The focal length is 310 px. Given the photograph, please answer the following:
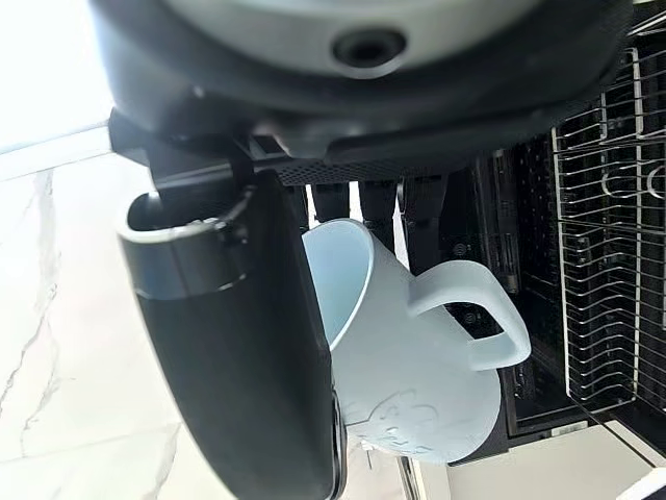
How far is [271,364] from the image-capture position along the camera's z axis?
6.2 cm

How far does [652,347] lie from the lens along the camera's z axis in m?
0.42

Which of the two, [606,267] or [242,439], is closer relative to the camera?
[242,439]

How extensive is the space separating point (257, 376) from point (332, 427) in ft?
0.10

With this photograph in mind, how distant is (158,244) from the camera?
5.0 centimetres

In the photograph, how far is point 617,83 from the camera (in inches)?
13.47

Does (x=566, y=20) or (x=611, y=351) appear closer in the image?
(x=566, y=20)

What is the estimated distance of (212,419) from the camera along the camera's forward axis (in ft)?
0.20

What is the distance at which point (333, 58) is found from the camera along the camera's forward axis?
4.3 cm

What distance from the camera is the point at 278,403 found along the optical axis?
6.4 centimetres

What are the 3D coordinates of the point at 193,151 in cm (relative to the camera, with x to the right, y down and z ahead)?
(-2.4, -1.8, 5.3)

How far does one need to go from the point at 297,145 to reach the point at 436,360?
4.08 inches

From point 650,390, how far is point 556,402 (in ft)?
0.39

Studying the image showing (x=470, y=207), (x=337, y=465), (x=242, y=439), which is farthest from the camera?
(x=470, y=207)

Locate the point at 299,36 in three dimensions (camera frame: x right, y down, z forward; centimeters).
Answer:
(-0.4, -2.8, 4.0)

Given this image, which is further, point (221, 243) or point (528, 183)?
point (528, 183)

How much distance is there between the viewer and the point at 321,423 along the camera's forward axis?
74mm

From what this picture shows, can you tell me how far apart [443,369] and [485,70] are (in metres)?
0.11

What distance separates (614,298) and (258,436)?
0.52 meters

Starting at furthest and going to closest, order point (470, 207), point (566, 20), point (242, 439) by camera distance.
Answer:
point (470, 207)
point (242, 439)
point (566, 20)

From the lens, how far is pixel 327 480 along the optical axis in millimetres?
81

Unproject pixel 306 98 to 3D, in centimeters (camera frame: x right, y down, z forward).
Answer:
(-0.4, -2.3, 4.6)

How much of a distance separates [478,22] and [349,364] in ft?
0.32
